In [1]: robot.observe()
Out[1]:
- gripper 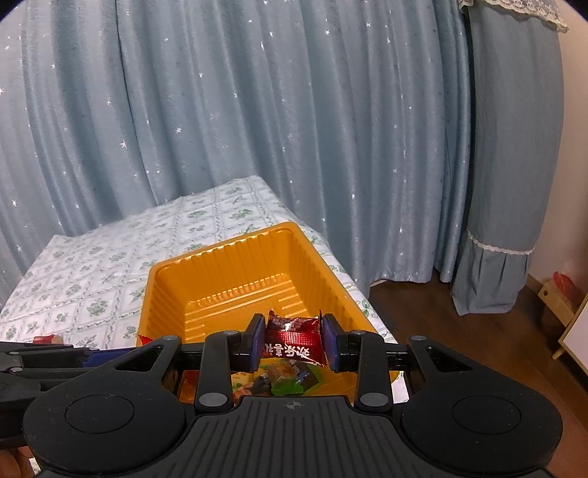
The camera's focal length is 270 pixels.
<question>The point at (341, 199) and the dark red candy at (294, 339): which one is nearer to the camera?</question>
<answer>the dark red candy at (294, 339)</answer>
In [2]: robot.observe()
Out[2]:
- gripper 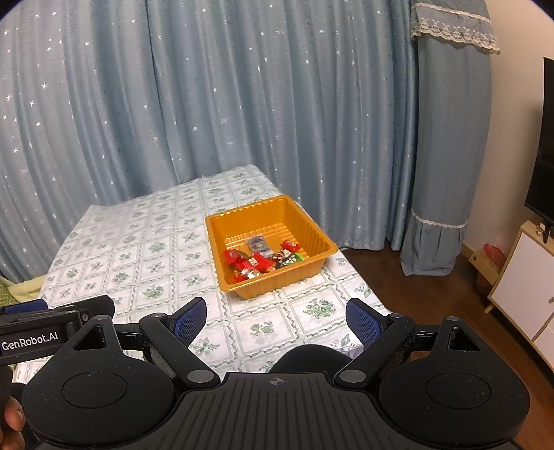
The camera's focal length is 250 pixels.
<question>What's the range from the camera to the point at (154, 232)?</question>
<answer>715 mm</answer>
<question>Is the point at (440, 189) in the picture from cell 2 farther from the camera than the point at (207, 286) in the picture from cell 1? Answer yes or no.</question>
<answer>yes</answer>
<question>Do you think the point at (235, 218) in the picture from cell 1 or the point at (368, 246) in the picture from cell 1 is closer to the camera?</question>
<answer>the point at (235, 218) in the picture from cell 1</answer>
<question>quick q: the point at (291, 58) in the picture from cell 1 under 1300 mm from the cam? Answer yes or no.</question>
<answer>yes</answer>
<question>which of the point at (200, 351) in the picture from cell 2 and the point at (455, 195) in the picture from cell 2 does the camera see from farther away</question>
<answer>the point at (455, 195) in the picture from cell 2</answer>
